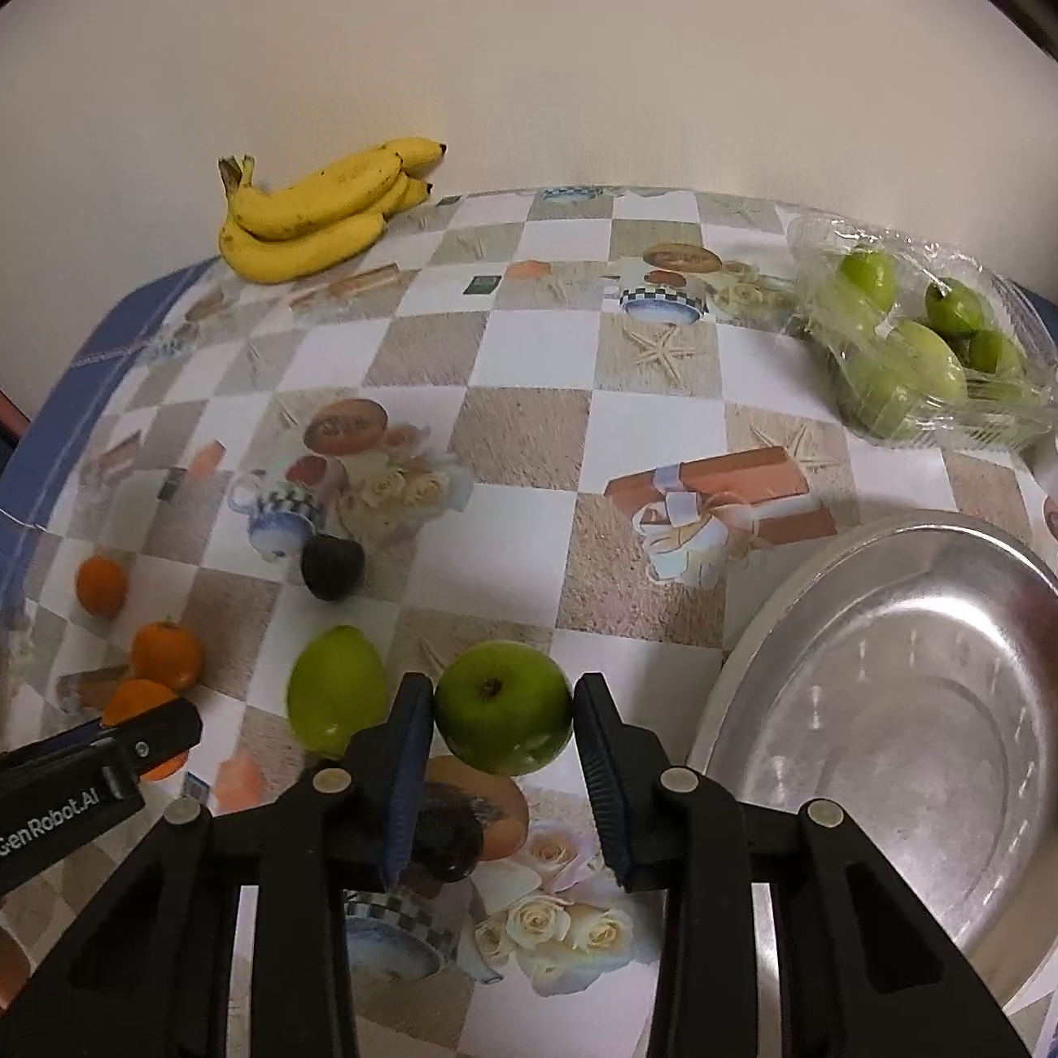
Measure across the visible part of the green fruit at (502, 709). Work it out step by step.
Actual span ≈ 3.3 cm
Edge pixels: (502, 640), (502, 774)
Apparent span = 774 - 640 = 134 px
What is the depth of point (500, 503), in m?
0.22
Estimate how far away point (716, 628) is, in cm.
17.8
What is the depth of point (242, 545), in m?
0.24
